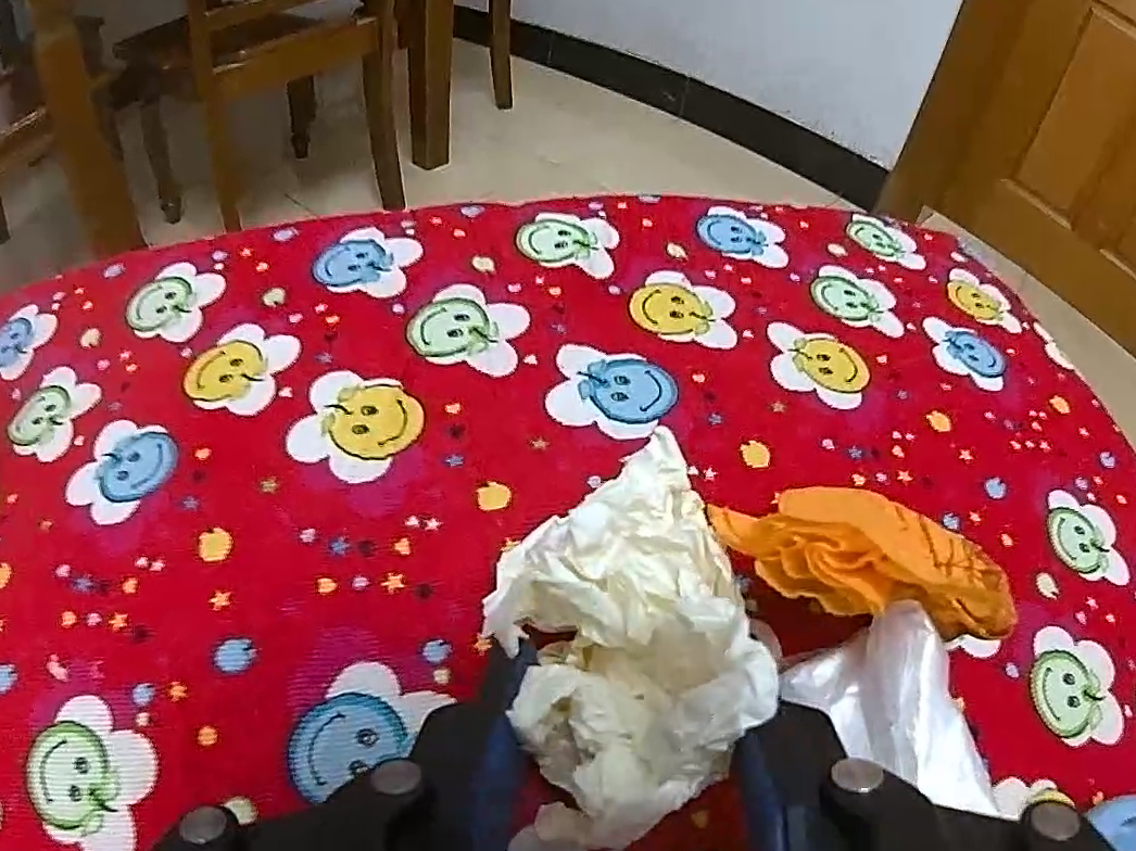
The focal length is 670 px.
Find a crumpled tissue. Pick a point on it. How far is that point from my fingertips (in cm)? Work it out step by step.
Where the fingertips would meet: pixel (635, 654), depth ≈ 13.1 cm
Crumpled tissue: pixel (633, 632), depth ≈ 9.9 cm
Ahead = object depth - fingertip depth = 9.9 - 13.1 = -3.2 cm
Right of the fingertips ≈ 0.0 cm
Down from the fingertips ≈ -1.2 cm
Total distance = sqrt(ahead^2 + right^2 + down^2) = sqrt((-3.2)^2 + 0.0^2 + (-1.2)^2) = 3.4 cm
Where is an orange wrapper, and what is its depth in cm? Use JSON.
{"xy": [861, 561], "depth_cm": 11.0}
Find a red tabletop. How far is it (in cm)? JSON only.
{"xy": [210, 523], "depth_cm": 14.3}
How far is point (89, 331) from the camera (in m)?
0.172
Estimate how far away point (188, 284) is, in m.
0.191
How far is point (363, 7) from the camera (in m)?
0.834
